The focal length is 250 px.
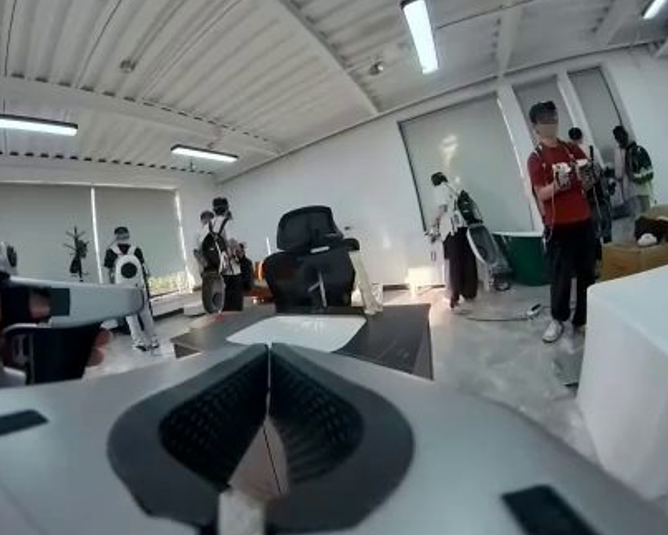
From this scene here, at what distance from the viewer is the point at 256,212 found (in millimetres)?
4731

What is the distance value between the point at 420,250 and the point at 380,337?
2.952 m

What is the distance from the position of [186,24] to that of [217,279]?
2427 millimetres

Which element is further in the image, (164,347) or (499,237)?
(499,237)

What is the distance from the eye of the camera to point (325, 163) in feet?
13.463

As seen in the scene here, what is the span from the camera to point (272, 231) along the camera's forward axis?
4682 millimetres

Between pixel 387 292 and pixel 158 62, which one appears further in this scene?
pixel 387 292

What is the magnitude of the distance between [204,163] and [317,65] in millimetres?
2938

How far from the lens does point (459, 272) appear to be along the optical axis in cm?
294.9

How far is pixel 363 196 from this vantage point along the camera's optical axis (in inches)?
157.09

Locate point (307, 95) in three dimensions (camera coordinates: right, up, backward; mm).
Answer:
(-261, 2240, -2787)

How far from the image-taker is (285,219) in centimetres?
116.2

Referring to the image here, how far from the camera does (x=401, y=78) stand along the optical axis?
2.844 m

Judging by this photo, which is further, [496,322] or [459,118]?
[459,118]

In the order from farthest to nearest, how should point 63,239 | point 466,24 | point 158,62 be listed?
point 63,239 → point 466,24 → point 158,62

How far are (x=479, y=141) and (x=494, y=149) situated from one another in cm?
24.6

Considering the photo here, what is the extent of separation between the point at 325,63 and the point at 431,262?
9.131 feet

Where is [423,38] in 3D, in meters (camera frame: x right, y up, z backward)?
(0.923, 1.953, -1.683)

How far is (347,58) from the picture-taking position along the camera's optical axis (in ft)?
7.247

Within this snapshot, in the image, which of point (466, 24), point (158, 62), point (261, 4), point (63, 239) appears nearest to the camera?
point (261, 4)

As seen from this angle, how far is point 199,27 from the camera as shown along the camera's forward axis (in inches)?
48.41

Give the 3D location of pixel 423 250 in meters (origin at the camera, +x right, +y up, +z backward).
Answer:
(1.207, 0.201, -3.400)

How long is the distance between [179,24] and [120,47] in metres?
0.578
